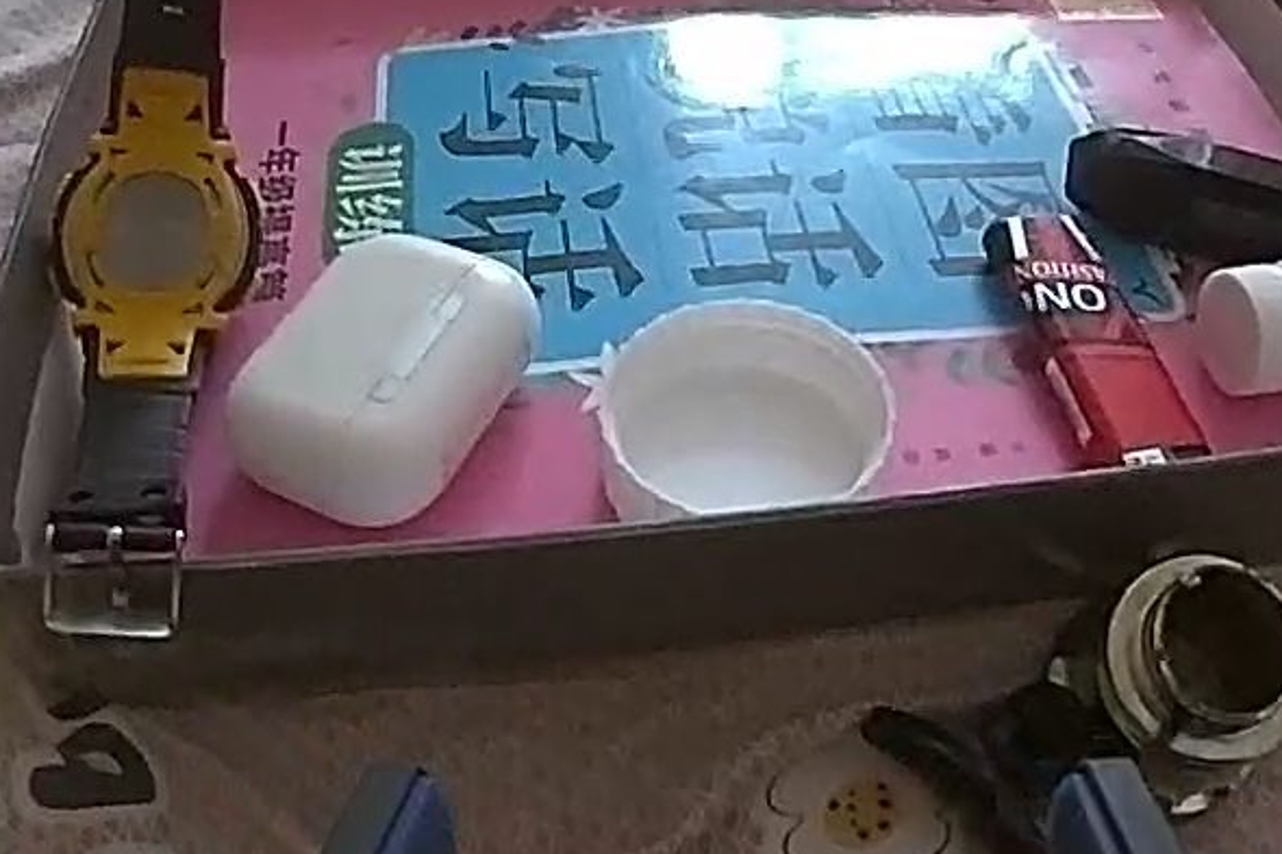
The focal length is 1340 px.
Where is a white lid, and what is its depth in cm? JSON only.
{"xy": [750, 420], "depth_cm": 23.4}
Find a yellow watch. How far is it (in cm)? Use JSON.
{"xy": [151, 231], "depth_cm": 23.8}
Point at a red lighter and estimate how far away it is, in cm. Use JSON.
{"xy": [1102, 344], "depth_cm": 25.5}
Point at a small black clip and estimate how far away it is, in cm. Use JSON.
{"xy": [961, 755], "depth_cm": 21.5}
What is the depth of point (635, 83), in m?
0.315
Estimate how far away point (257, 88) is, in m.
0.306
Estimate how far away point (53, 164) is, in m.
0.245
